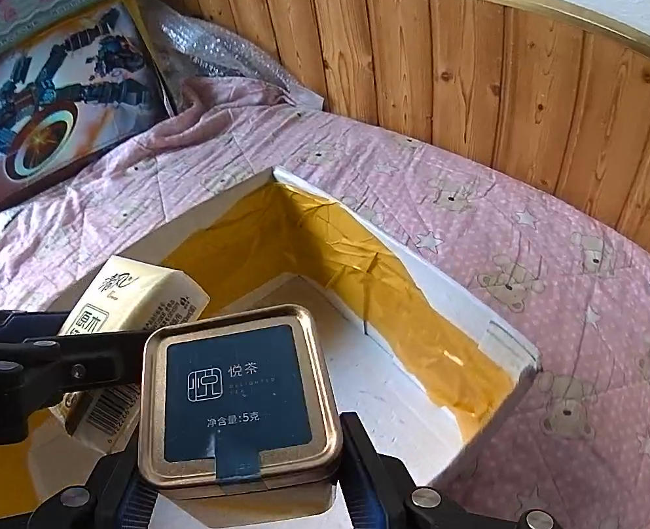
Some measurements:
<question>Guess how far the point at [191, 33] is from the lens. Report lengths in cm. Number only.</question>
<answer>57.3</answer>
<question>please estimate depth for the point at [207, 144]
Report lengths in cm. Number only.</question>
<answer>56.9</answer>
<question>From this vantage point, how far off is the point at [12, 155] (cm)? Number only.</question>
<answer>51.0</answer>
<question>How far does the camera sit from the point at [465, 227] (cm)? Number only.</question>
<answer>39.9</answer>
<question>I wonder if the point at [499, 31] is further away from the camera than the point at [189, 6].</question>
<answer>nope</answer>
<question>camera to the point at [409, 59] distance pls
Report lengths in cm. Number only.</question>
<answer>45.9</answer>
